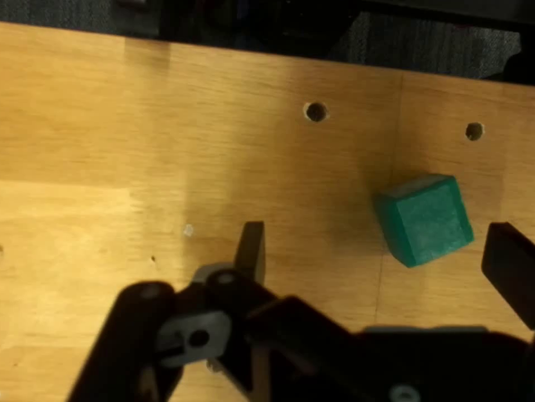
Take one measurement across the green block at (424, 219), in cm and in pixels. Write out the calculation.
True size ≈ 3.8 cm
Opposite edges: (410, 181), (438, 258)
Apparent size = √((438 − 410)² + (258 − 181)²) = 82 px
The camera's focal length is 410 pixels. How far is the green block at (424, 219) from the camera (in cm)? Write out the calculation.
Depth = focal length × true size / apparent size = 410 × 3.8 / 82 = 19.0 cm
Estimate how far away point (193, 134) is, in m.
0.19
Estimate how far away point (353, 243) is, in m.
0.21
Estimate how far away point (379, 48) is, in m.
1.02
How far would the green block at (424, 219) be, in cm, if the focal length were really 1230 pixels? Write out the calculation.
Depth = focal length × true size / apparent size = 1230 × 3.8 / 82 = 57.0 cm
